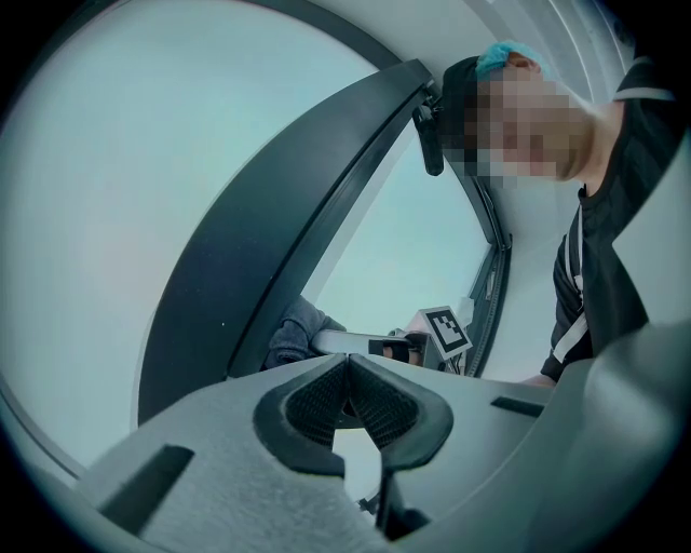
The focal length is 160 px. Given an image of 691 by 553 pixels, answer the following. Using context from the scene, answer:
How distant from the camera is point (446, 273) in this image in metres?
0.594

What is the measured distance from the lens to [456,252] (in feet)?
1.963

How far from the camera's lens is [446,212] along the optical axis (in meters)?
0.528

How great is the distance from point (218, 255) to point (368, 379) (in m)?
0.143

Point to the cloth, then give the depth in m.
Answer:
[293, 336], 0.162 m

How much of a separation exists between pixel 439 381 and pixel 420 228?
51.0cm

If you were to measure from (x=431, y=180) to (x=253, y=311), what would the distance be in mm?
615

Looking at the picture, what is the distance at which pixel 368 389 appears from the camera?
8.1 centimetres

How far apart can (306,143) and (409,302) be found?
52.3cm

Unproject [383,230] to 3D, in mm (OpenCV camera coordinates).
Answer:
(104, -124, 433)

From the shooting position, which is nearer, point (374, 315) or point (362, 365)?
point (362, 365)

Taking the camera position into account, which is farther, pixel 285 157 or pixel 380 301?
pixel 380 301

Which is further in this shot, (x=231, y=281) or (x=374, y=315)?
(x=374, y=315)

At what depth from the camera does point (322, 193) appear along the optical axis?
153 millimetres

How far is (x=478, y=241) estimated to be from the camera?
67.8cm

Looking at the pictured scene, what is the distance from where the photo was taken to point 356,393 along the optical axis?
0.092 meters

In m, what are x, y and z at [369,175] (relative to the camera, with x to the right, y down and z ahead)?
(0.034, -0.142, 0.209)

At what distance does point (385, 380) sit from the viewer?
0.233 feet
